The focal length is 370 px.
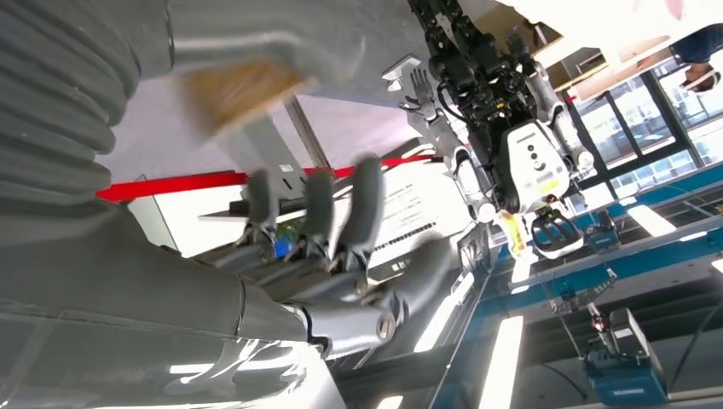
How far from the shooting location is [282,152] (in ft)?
4.459

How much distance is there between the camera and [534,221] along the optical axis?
6.210 ft

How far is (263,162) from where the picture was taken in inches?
49.49
